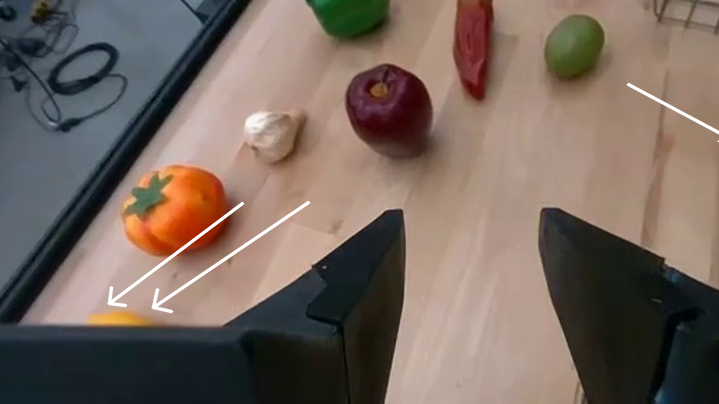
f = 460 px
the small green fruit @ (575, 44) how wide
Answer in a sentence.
The estimated width of the small green fruit @ (575, 44) is 5.0 cm.
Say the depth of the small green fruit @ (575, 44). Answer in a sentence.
From the lens, the small green fruit @ (575, 44) is about 39.9 cm away.
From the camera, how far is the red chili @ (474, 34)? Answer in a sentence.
From the viewpoint of this photo, the red chili @ (474, 34) is 43.6 cm away.
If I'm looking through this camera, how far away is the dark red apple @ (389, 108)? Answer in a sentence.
The z-distance from the camera to the dark red apple @ (389, 108) is 35.5 cm.
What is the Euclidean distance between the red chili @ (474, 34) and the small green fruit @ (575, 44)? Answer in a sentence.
The direct distance between the red chili @ (474, 34) and the small green fruit @ (575, 44) works out to 9.5 cm.
